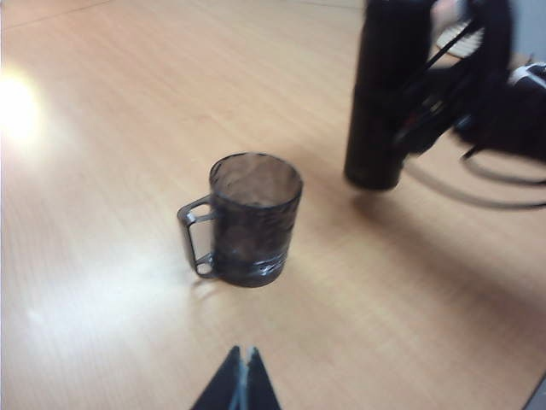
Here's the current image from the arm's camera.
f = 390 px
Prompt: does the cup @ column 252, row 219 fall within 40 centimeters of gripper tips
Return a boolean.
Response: true

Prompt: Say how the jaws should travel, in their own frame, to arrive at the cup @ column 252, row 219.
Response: 1.4 centimeters left, 7.1 centimeters down and 18.6 centimeters forward

